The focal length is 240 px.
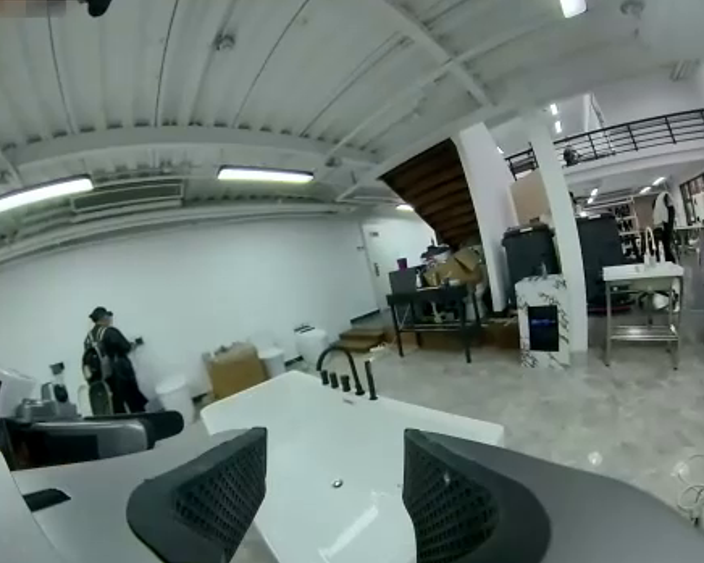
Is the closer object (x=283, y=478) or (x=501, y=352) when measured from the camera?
(x=283, y=478)

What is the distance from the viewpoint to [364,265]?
5.419 metres

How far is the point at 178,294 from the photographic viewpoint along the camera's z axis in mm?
2893

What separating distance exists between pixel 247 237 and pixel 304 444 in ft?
10.689

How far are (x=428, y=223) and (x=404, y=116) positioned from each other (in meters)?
2.390

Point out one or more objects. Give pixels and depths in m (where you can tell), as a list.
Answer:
- tub (341, 549)
- person (112, 355): 1.875 m

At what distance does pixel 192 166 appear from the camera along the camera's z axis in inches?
96.83

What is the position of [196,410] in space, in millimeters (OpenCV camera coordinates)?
(-1988, 1628, 2484)

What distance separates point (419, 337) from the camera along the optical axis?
3475 mm

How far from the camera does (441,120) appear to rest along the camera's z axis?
2823 mm

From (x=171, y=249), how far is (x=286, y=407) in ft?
9.358

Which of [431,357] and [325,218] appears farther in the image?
[325,218]

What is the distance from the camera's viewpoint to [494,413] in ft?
5.044

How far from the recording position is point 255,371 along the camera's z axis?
2.684m

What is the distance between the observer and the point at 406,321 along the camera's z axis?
139.44 inches

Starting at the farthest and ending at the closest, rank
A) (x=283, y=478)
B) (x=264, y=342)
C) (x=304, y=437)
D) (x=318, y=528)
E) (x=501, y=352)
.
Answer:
1. (x=264, y=342)
2. (x=501, y=352)
3. (x=304, y=437)
4. (x=283, y=478)
5. (x=318, y=528)

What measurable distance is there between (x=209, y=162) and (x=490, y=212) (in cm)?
354.3

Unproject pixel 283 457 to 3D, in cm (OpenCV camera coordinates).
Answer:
(-43.1, 114.0, 130.1)
